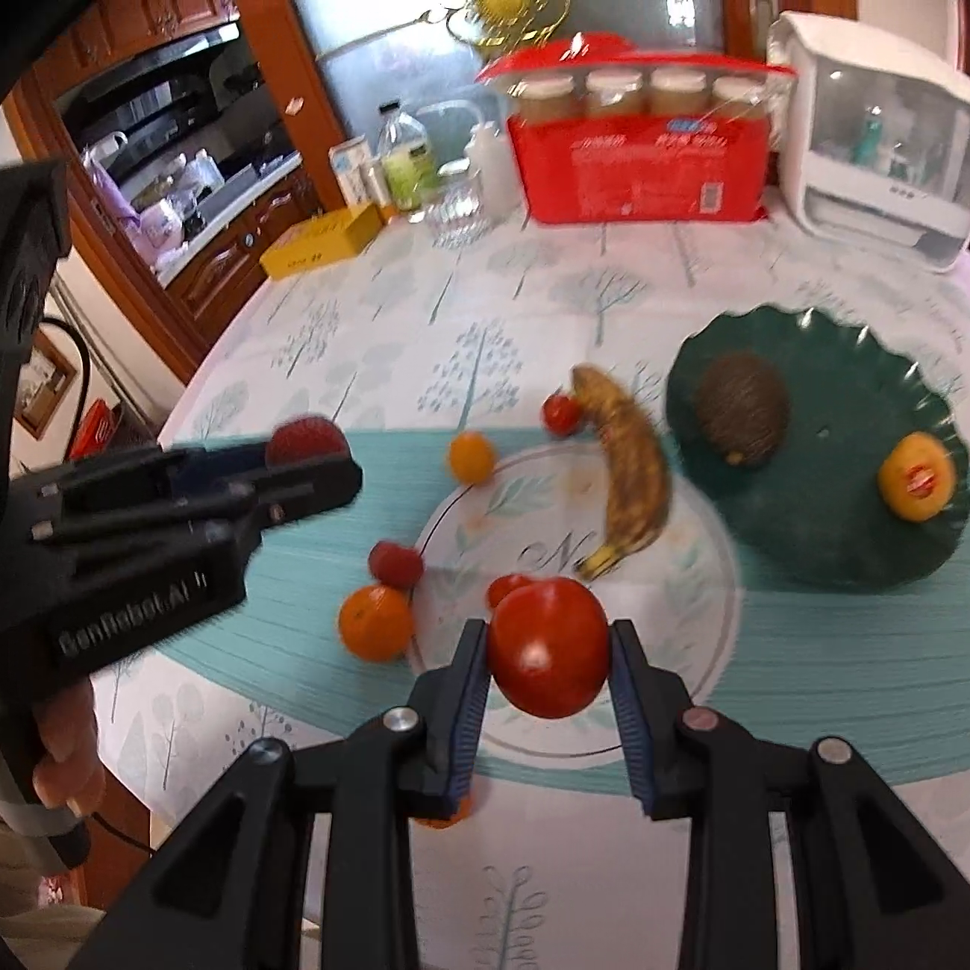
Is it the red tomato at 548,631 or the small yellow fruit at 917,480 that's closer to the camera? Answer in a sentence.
When the red tomato at 548,631 and the small yellow fruit at 917,480 are compared by distance to the camera, the closer is the red tomato.
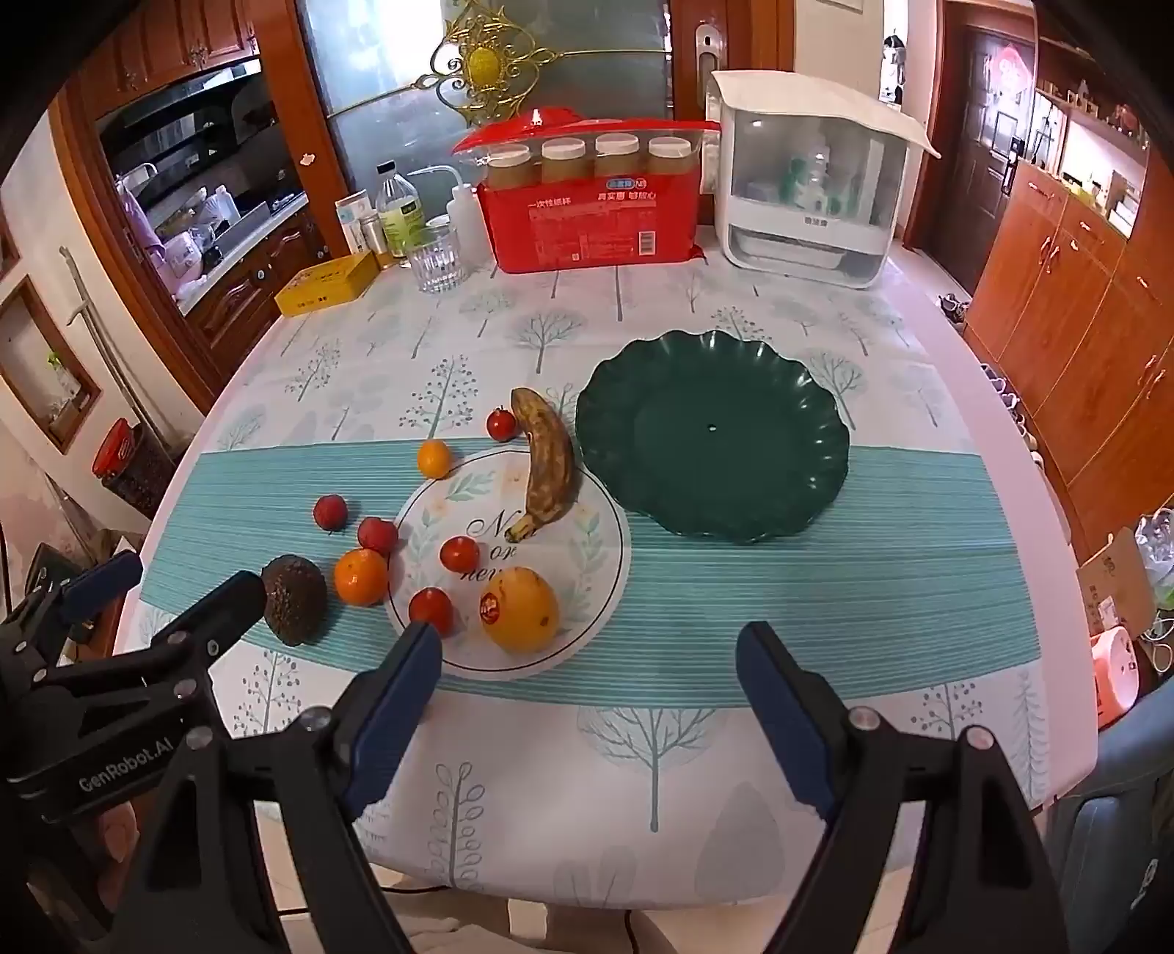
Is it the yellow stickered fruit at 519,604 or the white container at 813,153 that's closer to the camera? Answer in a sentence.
When the yellow stickered fruit at 519,604 and the white container at 813,153 are compared by distance to the camera, the closer is the yellow stickered fruit.
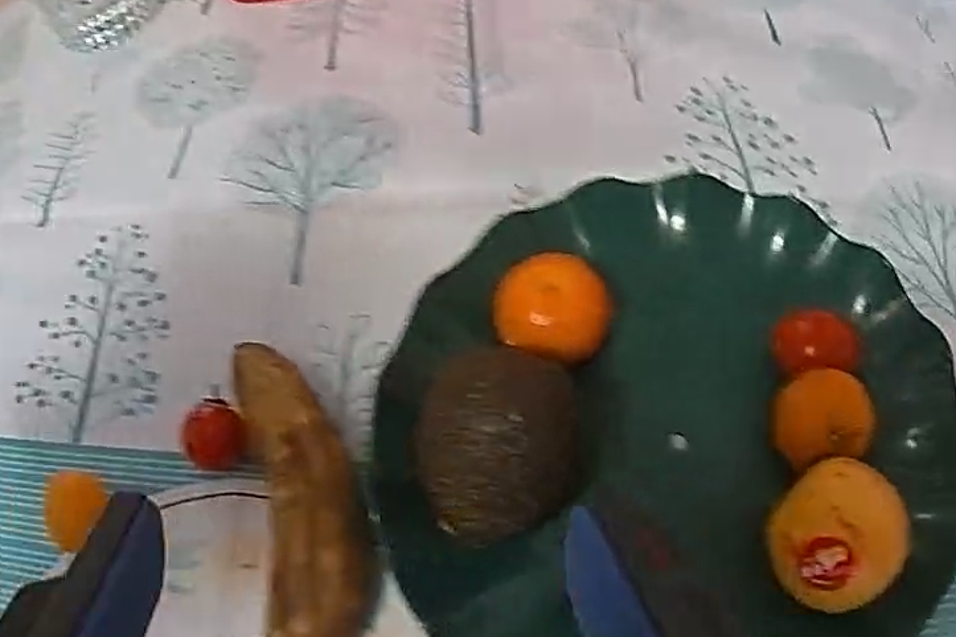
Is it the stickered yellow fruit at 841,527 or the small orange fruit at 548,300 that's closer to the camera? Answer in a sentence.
When the stickered yellow fruit at 841,527 and the small orange fruit at 548,300 are compared by distance to the camera, the closer is the stickered yellow fruit.
